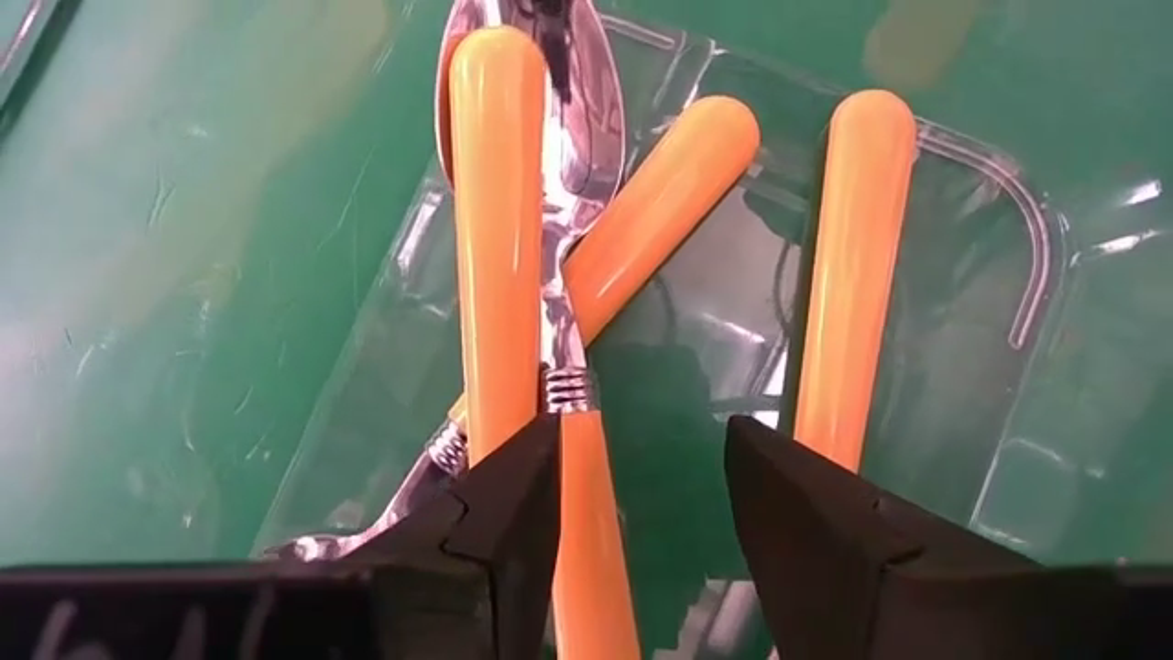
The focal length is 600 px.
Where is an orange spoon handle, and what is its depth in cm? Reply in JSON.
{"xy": [873, 121], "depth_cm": 11.5}
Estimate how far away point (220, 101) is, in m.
0.15
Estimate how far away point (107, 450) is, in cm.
14.3
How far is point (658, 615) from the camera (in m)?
0.13
